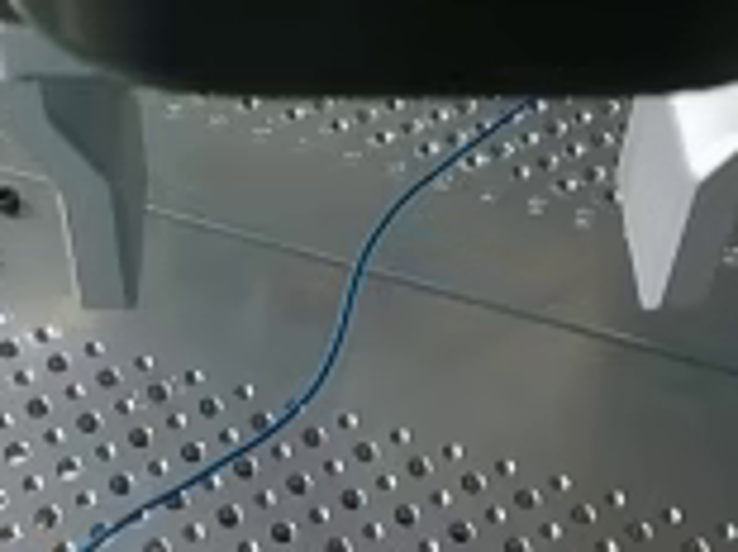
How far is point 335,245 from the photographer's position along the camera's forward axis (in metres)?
0.582

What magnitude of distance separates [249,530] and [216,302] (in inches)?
3.83

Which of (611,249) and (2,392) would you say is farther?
(611,249)

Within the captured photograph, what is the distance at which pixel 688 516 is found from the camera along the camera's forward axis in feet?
1.738

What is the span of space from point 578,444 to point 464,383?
47 millimetres

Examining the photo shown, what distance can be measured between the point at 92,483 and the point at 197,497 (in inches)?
1.47

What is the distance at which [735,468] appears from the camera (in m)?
0.543

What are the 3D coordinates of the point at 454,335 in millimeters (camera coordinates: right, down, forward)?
(33, 23, 563)

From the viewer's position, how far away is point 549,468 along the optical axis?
1.754 ft

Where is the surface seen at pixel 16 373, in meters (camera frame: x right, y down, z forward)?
(-0.131, 0.036, 0.533)

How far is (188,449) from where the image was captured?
525 mm

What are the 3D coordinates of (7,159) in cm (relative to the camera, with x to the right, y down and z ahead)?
(-15.0, -4.8, 59.0)

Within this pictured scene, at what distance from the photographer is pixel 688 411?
556 mm

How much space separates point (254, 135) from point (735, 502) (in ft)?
0.791

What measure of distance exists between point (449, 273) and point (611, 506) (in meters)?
0.111

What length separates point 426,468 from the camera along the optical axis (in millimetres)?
530

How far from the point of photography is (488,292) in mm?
577

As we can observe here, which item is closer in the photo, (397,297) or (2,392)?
(2,392)

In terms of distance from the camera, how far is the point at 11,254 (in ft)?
1.847

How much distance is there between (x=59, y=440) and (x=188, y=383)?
0.052m
